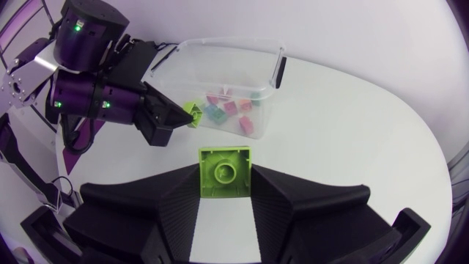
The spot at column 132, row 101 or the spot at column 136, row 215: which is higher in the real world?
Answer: The spot at column 136, row 215.
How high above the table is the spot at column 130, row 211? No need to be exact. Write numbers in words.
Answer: Twelve inches.
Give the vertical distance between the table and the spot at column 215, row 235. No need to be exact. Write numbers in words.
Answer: Zero inches.
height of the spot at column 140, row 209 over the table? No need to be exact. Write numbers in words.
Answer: Twelve inches.
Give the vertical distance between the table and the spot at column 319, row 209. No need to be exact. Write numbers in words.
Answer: Eleven inches.
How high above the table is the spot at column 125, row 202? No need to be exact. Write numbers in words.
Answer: Twelve inches.
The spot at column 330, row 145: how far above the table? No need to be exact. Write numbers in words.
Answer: Zero inches.
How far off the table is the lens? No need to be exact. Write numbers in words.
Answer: Thirteen inches.
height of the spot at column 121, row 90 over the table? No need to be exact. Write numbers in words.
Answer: Eleven inches.
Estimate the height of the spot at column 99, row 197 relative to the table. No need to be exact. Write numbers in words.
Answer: Twelve inches.
